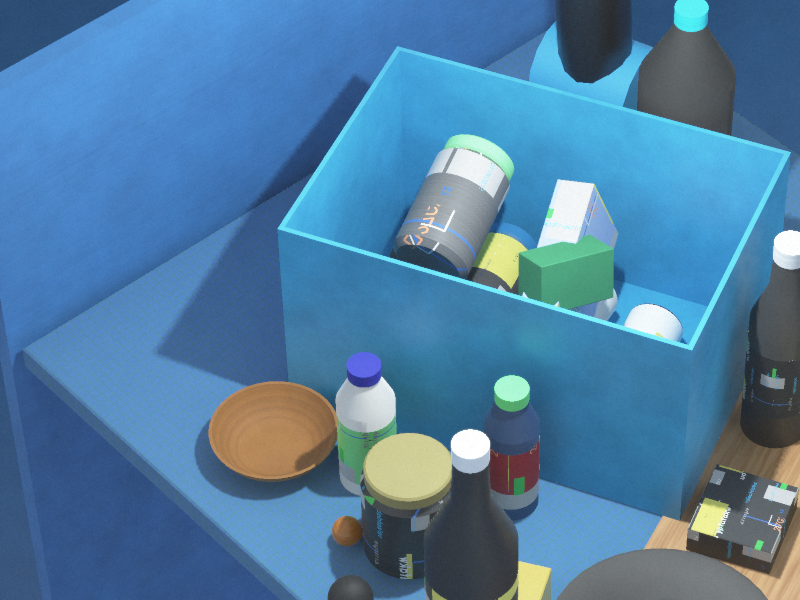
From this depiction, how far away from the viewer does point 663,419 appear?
251.2cm

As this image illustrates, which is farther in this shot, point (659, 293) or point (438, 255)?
point (659, 293)

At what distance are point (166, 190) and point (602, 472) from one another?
0.52 meters

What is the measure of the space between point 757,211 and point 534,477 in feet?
0.99

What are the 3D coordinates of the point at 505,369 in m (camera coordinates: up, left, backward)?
(-0.060, -0.092, -2.552)

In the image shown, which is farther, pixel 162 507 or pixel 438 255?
pixel 162 507

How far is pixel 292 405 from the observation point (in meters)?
2.69

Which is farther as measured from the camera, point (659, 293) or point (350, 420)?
point (659, 293)

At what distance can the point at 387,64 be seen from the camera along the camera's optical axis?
2.70 m

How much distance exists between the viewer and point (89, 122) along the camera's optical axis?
2664mm

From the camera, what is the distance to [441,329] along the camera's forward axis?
2.55 metres

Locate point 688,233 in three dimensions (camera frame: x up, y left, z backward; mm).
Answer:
(61, -267, -2718)

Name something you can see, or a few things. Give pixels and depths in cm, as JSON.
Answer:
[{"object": "bottle", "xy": [775, 353], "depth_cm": 256.5}]

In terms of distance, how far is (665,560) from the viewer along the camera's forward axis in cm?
254.5

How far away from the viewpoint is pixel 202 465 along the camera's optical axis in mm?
2656

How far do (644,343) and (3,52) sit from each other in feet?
6.55

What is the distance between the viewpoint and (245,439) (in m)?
2.67

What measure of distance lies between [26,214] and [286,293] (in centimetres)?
26.0
